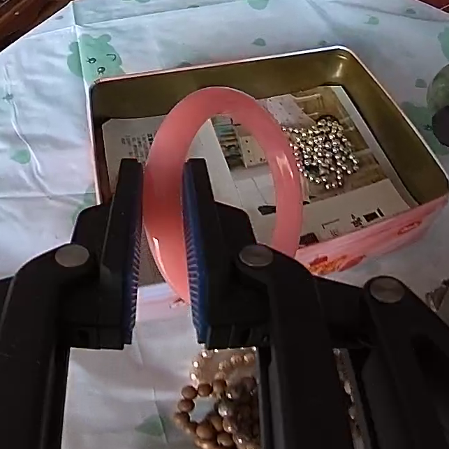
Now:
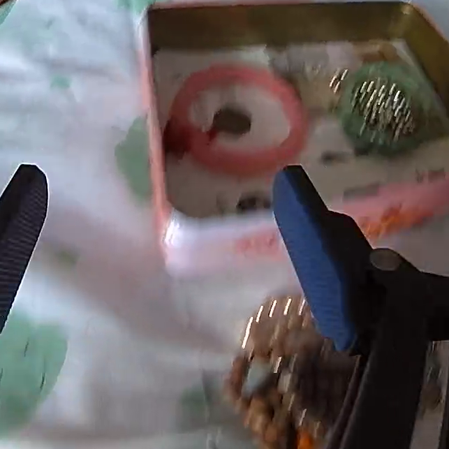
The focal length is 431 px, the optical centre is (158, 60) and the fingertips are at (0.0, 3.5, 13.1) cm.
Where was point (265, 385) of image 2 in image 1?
[209, 413]
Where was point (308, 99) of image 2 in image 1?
[251, 154]
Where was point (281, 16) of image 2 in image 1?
[224, 74]
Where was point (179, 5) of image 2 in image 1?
[123, 77]
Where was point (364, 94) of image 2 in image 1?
[304, 144]
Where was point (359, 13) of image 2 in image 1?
[298, 64]
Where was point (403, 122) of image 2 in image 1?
[342, 168]
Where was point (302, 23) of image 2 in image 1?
[244, 79]
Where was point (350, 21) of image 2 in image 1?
[290, 73]
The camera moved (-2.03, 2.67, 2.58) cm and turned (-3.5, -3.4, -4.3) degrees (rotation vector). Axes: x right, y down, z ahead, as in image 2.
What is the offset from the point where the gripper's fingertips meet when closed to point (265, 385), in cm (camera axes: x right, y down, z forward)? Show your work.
In image 1: (209, 413)
Lens distortion: too large to triangulate
Estimated depth ≈ 12.2 cm
Right of the camera ≈ 4.0 cm
Down from the camera ≈ 12.0 cm
Offset = (right, down, depth) − fingertips = (4.0, 12.0, 12.2) − (0.0, 3.5, 13.1) = (4.0, 8.5, -0.9) cm
Between the fingers? no
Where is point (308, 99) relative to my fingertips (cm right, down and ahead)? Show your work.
In image 1: (251, 154)
Lens distortion: too large to triangulate
Estimated depth ≈ 25.7 cm
Right of the camera ≈ 9.4 cm
Down from the camera ≈ 2.4 cm
Offset = (right, down, depth) − fingertips = (9.4, 2.4, 25.7) − (0.0, 3.5, 13.1) = (9.4, -1.1, 12.6) cm
Between the fingers? no
